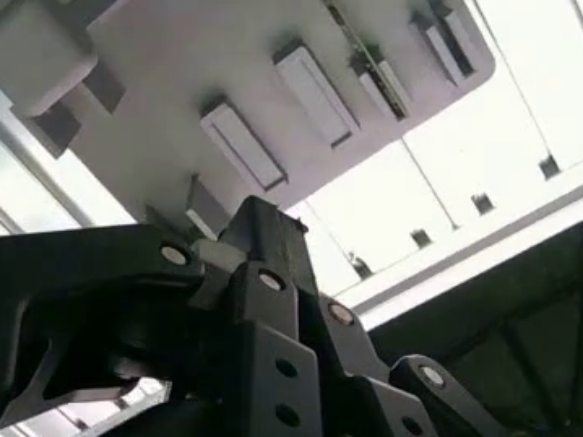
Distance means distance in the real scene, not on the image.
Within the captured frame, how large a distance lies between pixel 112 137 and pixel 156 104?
3.1 cm

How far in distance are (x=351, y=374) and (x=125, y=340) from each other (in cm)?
3.9

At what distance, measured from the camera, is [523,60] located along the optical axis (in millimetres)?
350

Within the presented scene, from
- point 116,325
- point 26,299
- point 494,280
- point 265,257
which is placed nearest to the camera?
point 26,299

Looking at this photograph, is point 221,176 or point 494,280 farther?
point 494,280

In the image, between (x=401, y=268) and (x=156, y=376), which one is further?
(x=401, y=268)

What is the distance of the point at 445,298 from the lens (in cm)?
137.1

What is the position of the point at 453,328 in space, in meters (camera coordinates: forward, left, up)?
(1.404, -0.344, -0.238)

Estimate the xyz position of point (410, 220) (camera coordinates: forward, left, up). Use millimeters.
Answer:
(391, -69, -2)

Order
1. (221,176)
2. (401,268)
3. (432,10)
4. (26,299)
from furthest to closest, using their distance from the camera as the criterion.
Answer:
1. (401,268)
2. (221,176)
3. (432,10)
4. (26,299)

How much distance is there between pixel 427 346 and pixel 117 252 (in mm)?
1382

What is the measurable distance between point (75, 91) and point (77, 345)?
0.254 meters

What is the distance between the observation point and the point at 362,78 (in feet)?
1.040

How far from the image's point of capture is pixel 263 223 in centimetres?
15.9

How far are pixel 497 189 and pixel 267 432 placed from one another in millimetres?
332

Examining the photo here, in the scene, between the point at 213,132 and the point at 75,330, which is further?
the point at 213,132

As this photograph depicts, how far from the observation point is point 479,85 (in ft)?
1.144

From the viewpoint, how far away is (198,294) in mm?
116

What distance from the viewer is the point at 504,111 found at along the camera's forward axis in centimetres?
36.3

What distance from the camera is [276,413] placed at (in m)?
0.086

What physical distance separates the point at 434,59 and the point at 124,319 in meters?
0.268

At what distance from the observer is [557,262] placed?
4.394 feet

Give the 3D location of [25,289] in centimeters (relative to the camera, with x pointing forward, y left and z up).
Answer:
(8.6, 3.7, -1.0)
